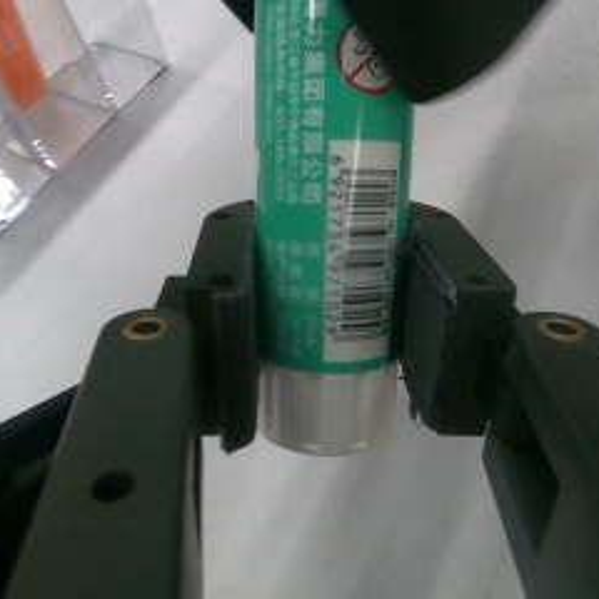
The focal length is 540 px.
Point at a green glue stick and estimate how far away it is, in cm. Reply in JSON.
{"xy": [333, 108], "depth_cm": 8.0}
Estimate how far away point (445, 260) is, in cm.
8.5
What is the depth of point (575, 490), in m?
0.058
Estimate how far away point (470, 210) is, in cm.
19.5
